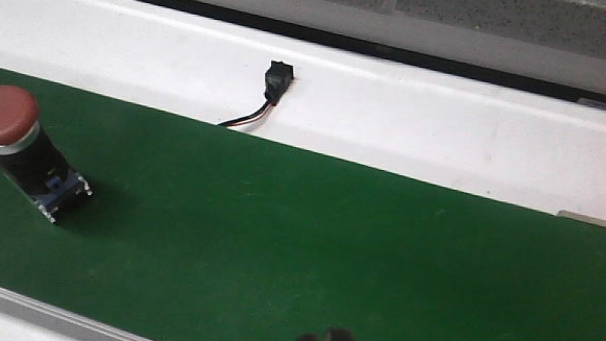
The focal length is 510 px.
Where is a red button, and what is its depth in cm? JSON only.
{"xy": [13, 104], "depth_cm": 24.5}
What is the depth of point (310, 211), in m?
0.314
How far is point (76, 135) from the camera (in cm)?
34.6
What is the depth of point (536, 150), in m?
0.417
